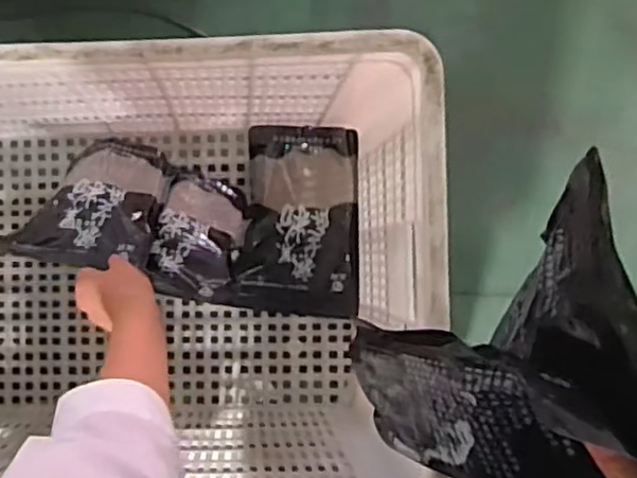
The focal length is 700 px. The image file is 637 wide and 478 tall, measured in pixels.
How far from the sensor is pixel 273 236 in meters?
0.94

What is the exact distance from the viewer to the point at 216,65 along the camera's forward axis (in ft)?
2.06

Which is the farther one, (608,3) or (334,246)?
(608,3)

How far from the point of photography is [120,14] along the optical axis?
1474mm

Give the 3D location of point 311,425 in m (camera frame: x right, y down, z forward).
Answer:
(-0.014, 0.233, 0.883)

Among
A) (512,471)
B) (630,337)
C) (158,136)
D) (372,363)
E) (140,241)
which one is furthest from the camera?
(158,136)

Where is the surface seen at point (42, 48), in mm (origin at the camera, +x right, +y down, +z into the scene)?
(-248, -172, 594)

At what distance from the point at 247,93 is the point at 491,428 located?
0.46 metres

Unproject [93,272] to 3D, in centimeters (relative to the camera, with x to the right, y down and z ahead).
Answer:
(-22.9, 3.5, 67.9)

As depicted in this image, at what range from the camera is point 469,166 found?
4.912 ft

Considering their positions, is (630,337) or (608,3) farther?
(608,3)

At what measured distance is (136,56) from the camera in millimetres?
610

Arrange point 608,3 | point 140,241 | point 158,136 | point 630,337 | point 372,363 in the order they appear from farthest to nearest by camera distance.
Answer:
point 608,3 → point 158,136 → point 140,241 → point 372,363 → point 630,337

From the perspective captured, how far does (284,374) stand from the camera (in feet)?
3.16

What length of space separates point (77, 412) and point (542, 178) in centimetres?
122.0

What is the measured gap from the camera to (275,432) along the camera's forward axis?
85.3 cm

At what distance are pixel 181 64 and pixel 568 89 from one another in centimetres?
107.7

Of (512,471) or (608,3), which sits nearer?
(512,471)

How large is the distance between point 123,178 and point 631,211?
41.06 inches

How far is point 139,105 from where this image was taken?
2.639ft

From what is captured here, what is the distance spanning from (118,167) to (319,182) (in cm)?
26.6

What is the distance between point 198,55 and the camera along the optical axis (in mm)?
617

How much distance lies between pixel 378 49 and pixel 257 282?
0.42 metres
